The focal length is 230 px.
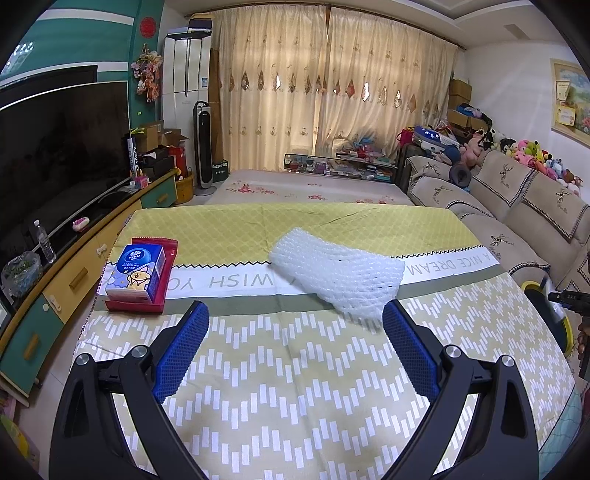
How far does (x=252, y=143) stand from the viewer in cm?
252.9

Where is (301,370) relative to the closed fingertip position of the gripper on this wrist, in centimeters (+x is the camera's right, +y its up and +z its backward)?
(0.8, -6.4, -2.8)

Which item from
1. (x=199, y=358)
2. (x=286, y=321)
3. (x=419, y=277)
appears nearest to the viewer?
(x=199, y=358)

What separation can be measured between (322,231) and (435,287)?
0.170 metres

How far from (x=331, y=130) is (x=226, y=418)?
113.35 inches

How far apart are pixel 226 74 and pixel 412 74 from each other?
86.83 inches

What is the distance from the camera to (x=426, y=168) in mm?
1740

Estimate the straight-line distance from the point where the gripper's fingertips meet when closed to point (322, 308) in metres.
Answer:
0.089

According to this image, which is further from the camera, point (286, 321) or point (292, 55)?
point (292, 55)

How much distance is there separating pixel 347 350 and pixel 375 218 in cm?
23.2

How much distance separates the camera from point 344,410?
0.128 meters

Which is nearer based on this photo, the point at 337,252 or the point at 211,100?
the point at 337,252

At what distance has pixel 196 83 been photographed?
68.84 inches

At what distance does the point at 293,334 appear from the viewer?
0.613 feet

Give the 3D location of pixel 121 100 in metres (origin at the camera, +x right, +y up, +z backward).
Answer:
(-1.299, 1.096, -1.092)

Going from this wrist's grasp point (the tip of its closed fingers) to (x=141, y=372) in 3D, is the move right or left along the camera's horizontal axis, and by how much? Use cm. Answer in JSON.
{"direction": "left", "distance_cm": 5.0}

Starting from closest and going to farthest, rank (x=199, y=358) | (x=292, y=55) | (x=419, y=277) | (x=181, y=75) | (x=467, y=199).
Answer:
1. (x=199, y=358)
2. (x=419, y=277)
3. (x=467, y=199)
4. (x=181, y=75)
5. (x=292, y=55)

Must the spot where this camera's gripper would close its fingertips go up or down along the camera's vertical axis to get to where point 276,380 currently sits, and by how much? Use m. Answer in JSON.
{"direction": "down", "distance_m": 0.069}

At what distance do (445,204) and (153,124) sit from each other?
247.2 centimetres

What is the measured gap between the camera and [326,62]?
196.6cm

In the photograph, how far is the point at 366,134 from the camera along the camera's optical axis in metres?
2.446

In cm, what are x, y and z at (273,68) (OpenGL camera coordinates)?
(-21.8, 201.7, -202.0)

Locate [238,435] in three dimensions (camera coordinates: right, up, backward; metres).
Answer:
(-0.036, -0.130, -0.111)

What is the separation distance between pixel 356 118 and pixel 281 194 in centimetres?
149.6

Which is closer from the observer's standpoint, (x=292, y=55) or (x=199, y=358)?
(x=199, y=358)

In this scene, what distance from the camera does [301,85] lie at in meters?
2.164

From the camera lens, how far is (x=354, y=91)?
2.140 meters
